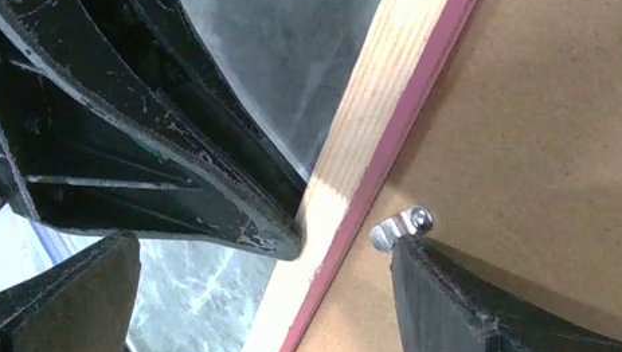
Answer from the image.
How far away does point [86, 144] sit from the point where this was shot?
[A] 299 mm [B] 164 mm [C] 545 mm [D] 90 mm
[B]
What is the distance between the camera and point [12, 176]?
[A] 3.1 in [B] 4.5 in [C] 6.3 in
[C]
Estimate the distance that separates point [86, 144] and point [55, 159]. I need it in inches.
0.4 in
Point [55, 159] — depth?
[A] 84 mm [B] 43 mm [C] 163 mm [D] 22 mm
[C]
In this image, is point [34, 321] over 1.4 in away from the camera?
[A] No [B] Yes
[B]
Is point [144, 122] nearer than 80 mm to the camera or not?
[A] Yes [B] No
[B]
